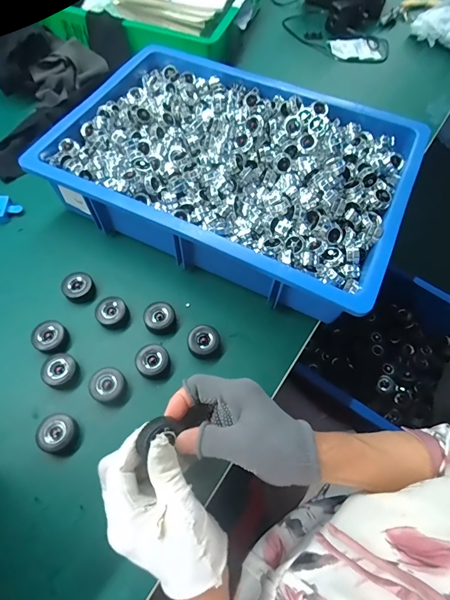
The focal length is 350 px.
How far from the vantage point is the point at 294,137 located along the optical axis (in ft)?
1.469

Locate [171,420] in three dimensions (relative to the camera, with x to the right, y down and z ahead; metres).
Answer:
(-0.047, 0.104, 0.305)

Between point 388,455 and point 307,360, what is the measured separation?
1.120 feet

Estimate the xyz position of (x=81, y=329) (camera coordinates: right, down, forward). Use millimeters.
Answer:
(-177, 37, 433)

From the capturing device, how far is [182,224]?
392 millimetres

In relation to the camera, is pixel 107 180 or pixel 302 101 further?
pixel 302 101

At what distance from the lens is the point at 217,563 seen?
27.8cm

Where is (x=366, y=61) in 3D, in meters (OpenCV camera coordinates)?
(0.276, -0.464, 0.684)

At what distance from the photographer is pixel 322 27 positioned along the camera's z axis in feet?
2.406

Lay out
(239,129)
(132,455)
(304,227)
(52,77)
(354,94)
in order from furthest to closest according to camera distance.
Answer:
(354,94) → (52,77) → (239,129) → (304,227) → (132,455)

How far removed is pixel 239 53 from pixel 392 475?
0.787m

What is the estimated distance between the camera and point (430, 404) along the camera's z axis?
625mm

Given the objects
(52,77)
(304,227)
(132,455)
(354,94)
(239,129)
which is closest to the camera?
(132,455)

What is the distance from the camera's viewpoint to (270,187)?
0.449 metres

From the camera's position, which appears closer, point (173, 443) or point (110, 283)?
point (173, 443)

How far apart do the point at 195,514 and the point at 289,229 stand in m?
0.295

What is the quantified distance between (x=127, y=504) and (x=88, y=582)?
0.348 ft

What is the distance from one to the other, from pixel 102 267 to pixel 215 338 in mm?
186

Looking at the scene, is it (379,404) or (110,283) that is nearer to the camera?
(110,283)

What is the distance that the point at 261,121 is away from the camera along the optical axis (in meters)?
0.449

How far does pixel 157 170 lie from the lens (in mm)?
459

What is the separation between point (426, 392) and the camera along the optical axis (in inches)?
25.56

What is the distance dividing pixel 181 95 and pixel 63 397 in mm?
429
